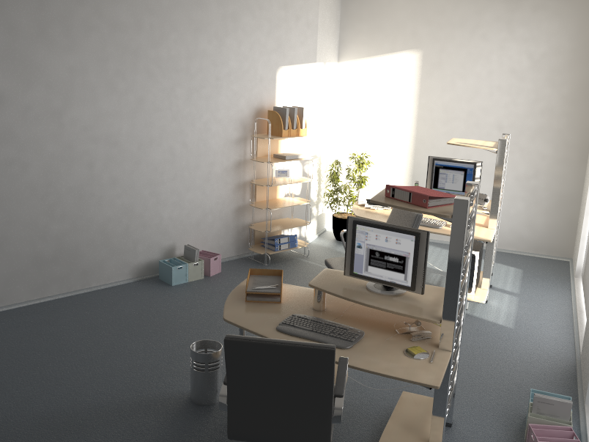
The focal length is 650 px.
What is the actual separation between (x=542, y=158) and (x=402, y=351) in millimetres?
4841

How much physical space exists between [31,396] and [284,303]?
179cm

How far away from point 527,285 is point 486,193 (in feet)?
4.82

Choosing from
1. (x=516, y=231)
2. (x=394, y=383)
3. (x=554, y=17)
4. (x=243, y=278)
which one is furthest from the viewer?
(x=516, y=231)

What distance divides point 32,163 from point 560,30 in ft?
18.5

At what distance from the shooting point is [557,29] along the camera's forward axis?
7.15 metres

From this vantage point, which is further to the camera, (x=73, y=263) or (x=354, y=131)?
(x=354, y=131)

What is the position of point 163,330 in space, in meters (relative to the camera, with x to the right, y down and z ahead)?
(-1.08, 0.90, 5.33)

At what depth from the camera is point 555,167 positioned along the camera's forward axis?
7.48 m

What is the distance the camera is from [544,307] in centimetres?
618

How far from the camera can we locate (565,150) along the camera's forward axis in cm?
740

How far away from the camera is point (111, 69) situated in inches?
228

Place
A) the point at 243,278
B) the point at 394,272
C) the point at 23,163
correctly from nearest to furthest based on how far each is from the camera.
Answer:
the point at 394,272 → the point at 23,163 → the point at 243,278

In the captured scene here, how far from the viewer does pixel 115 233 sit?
6162mm

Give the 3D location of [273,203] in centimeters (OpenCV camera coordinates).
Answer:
(-23, -19, 712)

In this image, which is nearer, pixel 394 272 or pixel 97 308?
pixel 394 272

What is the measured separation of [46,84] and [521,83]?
5091mm

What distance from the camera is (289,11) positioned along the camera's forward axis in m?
6.98

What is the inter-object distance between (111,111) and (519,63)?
4.53 meters

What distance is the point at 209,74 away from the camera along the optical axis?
6.48 metres

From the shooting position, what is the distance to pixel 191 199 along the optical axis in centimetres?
666

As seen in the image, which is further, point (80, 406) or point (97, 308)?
point (97, 308)

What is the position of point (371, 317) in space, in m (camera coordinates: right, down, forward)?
(0.46, 0.58, 3.90)
